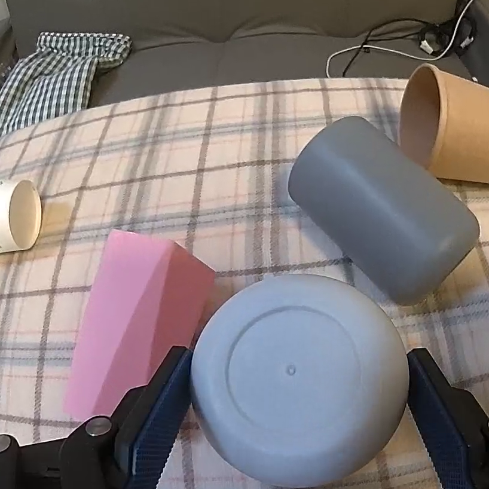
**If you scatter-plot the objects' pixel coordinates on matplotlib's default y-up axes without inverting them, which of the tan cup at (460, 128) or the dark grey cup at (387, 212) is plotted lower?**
the tan cup

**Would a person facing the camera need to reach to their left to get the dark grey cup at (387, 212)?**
yes

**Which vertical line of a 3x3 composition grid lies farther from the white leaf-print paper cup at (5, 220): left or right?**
right

